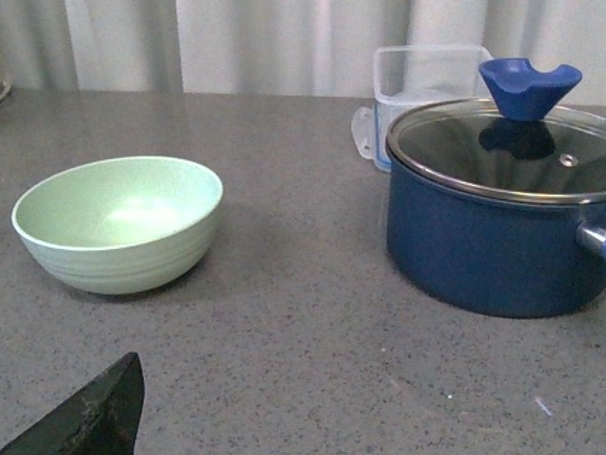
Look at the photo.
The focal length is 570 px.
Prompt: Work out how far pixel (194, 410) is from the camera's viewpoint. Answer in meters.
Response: I'd say 0.295 m.

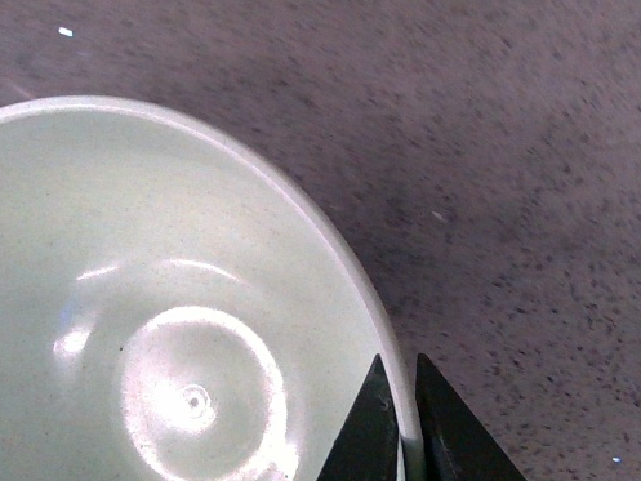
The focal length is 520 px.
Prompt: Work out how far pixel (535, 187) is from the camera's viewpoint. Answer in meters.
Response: I'd say 0.195 m.

